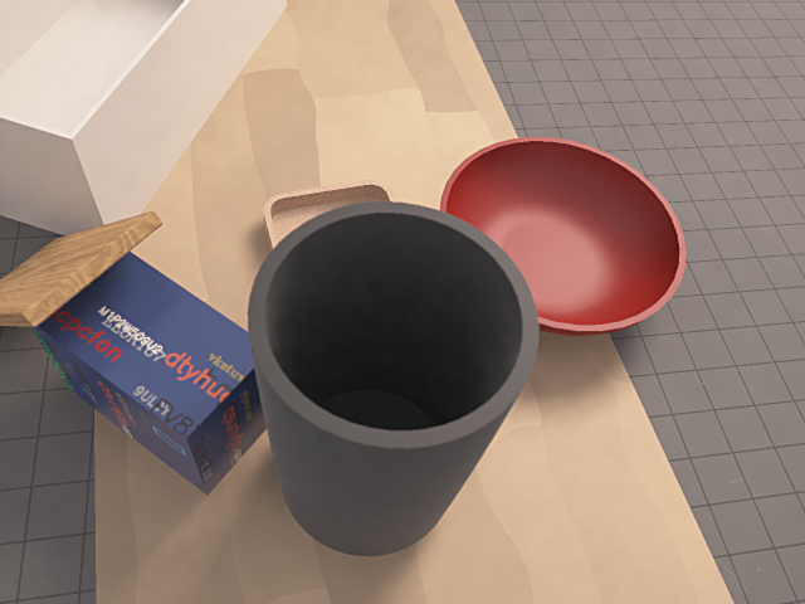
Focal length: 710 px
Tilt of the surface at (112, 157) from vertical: 0°
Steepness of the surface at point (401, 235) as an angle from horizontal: 89°
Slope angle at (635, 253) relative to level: 38°
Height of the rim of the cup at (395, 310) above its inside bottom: 0.110 meters
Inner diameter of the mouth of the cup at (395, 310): 0.071 meters
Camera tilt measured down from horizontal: 55°
